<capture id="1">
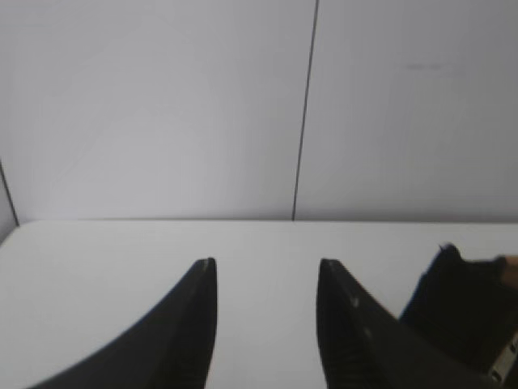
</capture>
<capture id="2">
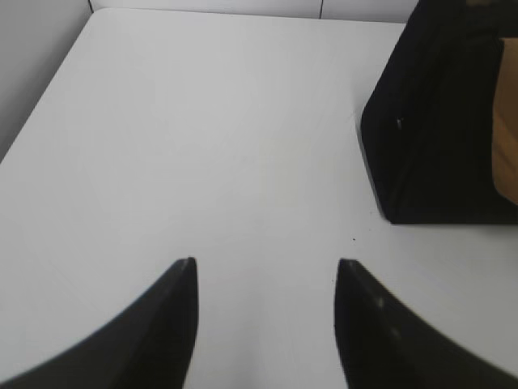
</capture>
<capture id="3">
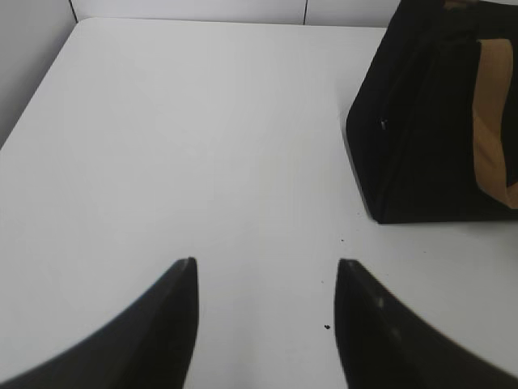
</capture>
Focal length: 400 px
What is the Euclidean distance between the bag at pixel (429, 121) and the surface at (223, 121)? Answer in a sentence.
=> The segment joining the bag at pixel (429, 121) and the surface at (223, 121) has a length of 11 in.
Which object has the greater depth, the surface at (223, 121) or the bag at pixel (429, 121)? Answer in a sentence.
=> In terms of distance to the camera, between the surface at (223, 121) and the bag at pixel (429, 121) the larger belongs to the surface at (223, 121).
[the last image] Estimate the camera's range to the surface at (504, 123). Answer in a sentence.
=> The range from the camera to the surface at (504, 123) is 14 in.
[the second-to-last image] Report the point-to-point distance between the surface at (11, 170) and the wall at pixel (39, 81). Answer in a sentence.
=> The surface at (11, 170) and the wall at pixel (39, 81) are 7 in apart.
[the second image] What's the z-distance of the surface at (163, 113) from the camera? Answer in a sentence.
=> The camera's distance to the surface at (163, 113) comes out to 21 in.
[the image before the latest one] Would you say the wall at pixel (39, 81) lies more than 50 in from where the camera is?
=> no
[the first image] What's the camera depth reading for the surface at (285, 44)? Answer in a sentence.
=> The camera's distance to the surface at (285, 44) comes out to 20 in.
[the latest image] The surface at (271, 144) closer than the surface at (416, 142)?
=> no
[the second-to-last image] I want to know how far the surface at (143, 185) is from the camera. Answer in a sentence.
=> From the lens, the surface at (143, 185) is about 18 in away.
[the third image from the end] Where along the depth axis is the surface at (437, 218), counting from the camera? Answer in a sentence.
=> The range from the camera to the surface at (437, 218) is 25 in.
